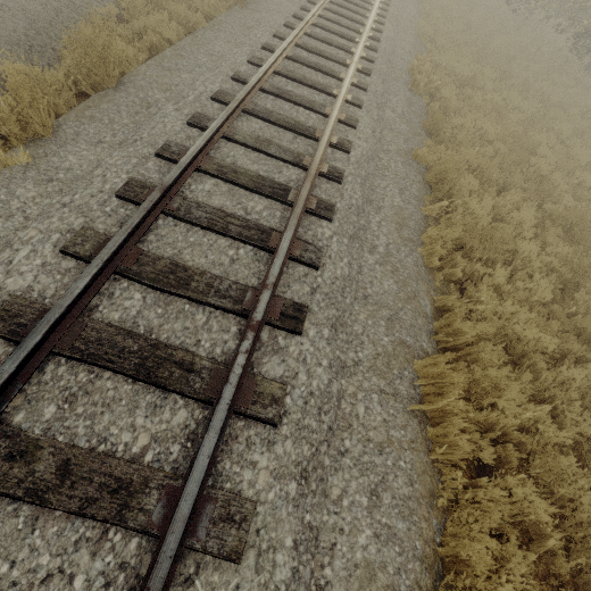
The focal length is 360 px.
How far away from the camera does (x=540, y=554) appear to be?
3671 millimetres

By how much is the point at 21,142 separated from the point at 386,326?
5145 millimetres

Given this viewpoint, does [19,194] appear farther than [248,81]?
No

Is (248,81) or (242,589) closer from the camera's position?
(242,589)

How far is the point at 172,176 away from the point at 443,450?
14.1ft

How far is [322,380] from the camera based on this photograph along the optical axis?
3.54 meters

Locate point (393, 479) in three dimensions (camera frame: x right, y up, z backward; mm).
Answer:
(893, -1670, -3218)

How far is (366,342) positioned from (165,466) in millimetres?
2396

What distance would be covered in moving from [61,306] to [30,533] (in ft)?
5.33

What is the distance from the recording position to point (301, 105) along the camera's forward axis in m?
6.95

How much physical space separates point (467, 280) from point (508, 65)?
550 inches

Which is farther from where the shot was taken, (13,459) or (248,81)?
(248,81)

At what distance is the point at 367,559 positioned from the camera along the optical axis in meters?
2.77

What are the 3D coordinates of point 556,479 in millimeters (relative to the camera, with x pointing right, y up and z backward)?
(3043, -2146, -4094)

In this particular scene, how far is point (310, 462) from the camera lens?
120 inches

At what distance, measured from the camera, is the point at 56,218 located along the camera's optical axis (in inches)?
155

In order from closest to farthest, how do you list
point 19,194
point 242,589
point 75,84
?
point 242,589 → point 19,194 → point 75,84

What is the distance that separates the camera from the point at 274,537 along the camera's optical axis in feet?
8.52

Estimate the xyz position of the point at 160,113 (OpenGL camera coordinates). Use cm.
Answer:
(-209, 283, -583)

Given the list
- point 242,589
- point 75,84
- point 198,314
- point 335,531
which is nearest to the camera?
point 242,589

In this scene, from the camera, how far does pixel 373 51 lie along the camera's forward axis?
1028 centimetres

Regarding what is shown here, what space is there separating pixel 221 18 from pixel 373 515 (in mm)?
10977

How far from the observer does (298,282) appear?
421cm
